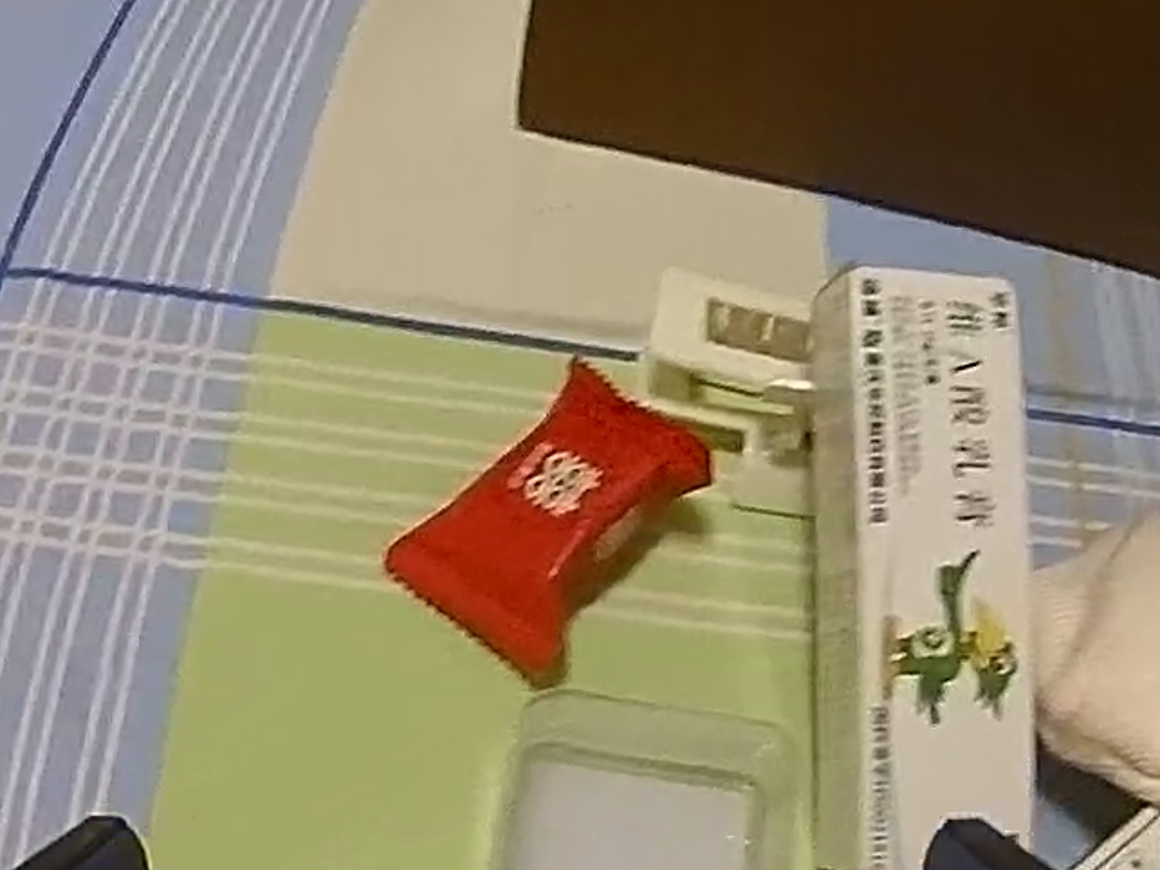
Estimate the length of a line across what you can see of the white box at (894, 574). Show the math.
Actual size ≈ 4.5 cm
Endpoints: (816, 575), (1029, 574)
Size in the image = √((1029 - 816)² + (575 - 574)²) = 213 px
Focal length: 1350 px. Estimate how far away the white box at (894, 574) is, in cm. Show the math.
Depth = focal length × actual size / size in the image = 1350 × 4.5 / 213 = 28.5 cm
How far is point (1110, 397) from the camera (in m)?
0.354
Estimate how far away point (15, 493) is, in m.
0.297
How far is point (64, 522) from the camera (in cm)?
29.5
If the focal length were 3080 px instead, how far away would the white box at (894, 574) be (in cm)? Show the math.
Depth = focal length × actual size / size in the image = 3080 × 4.5 / 213 = 65.1 cm
